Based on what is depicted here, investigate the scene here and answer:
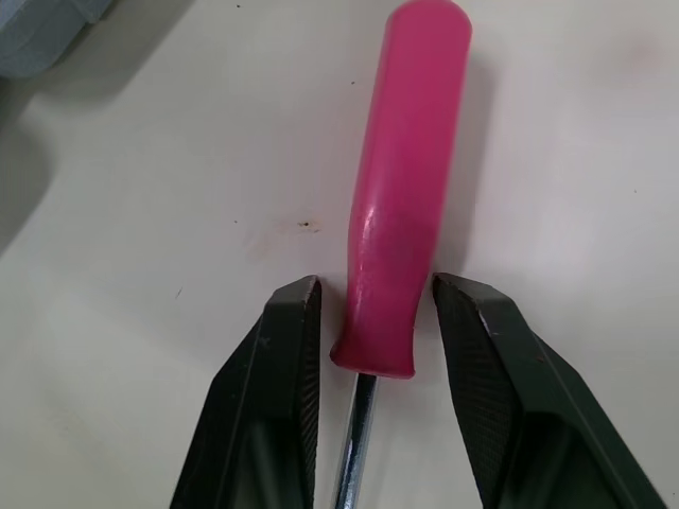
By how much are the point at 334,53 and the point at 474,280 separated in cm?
6.3

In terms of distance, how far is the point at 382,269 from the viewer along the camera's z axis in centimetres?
8.8

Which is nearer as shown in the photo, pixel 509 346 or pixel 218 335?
pixel 509 346

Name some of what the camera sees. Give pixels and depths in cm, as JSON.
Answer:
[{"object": "screwdriver", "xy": [408, 180], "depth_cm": 8.8}]

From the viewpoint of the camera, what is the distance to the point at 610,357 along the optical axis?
3.71 inches

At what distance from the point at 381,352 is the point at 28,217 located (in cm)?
9.2

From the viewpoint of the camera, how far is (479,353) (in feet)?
0.232

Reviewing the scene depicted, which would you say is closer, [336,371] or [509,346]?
[509,346]

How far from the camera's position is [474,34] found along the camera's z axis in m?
0.099

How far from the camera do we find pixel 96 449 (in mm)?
97

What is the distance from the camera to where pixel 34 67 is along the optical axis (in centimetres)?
10.0

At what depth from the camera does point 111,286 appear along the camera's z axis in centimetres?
10.1

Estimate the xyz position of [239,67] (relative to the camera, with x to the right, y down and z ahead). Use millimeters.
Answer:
(-25, -47, 102)

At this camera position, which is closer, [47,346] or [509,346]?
[509,346]

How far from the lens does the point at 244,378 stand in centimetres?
6.4

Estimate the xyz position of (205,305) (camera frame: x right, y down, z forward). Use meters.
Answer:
(-0.032, 0.012, 0.099)

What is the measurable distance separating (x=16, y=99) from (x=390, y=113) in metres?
0.092

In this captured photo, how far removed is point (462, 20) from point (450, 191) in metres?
0.037
